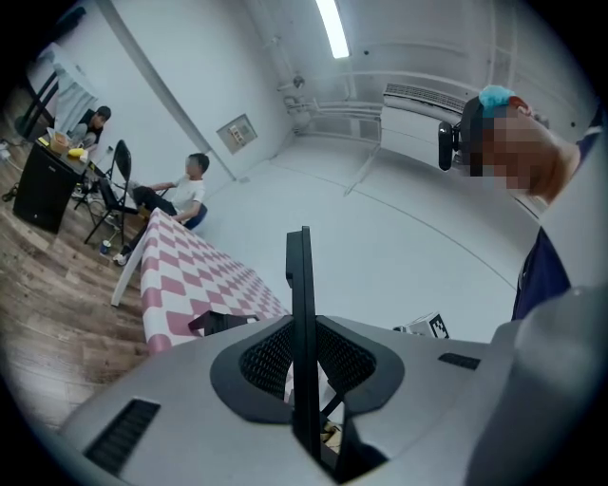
I want to know how far the surface at 349,203 is from the camera. Use feet. No need to be exact.
5 feet
I want to know how far the surface at 285,214 is from the camera. Use feet. No need to be exact.
5 feet
I want to know how far the surface at 262,195 is from the camera. Use feet. No need to be exact.
6 feet
